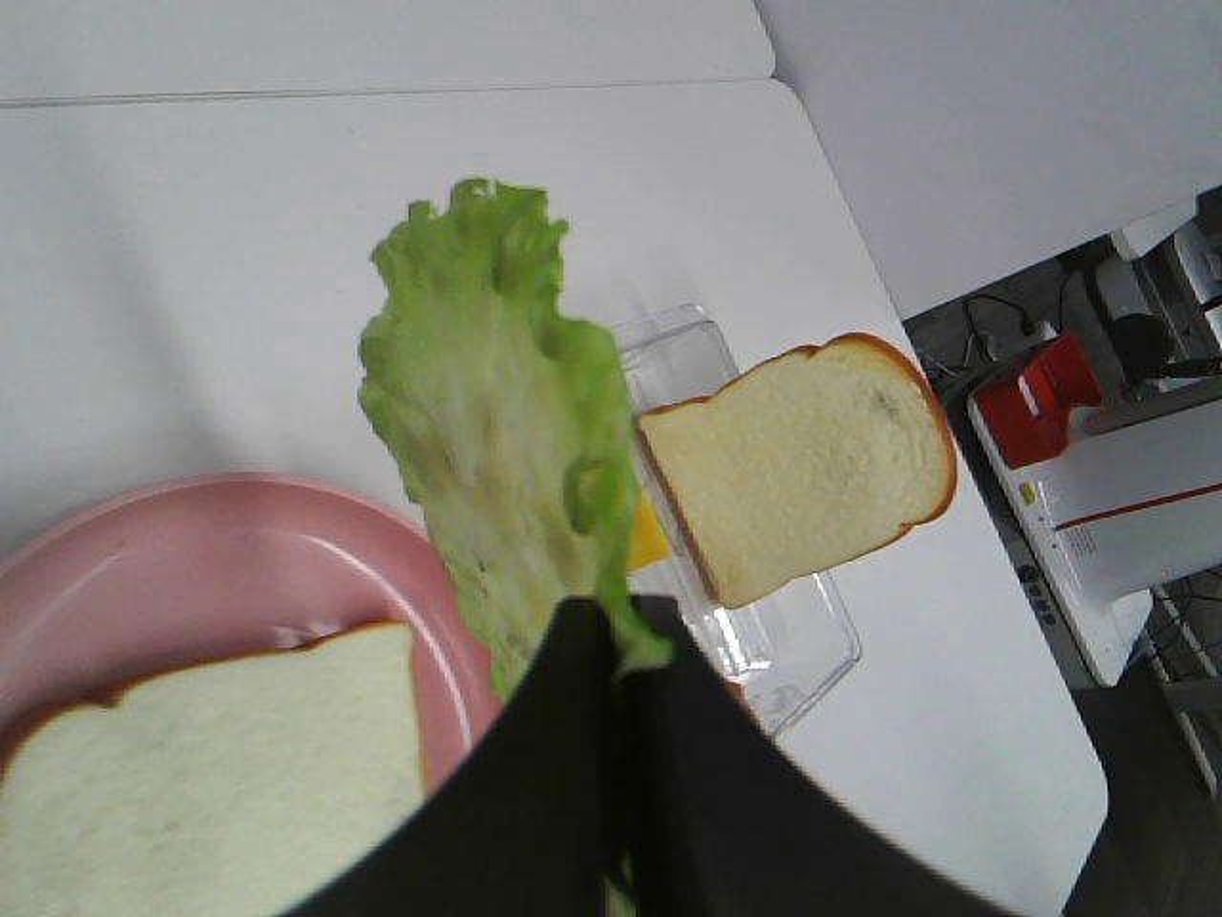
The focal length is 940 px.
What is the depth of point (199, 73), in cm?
38.9
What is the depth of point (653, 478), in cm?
48.4
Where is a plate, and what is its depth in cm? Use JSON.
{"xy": [176, 574], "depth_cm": 31.3}
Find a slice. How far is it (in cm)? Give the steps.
Position in the image: (799, 469)
Edges: (680, 516), (936, 404)
Span in pixels = sqrt((936 - 680)^2 + (516 - 404)^2) = 279 px
True span ≈ 13.4 cm
Depth = focal length * true span / span in pixels = 940 * 13.4 / 279 = 45.1 cm
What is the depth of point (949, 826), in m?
0.561
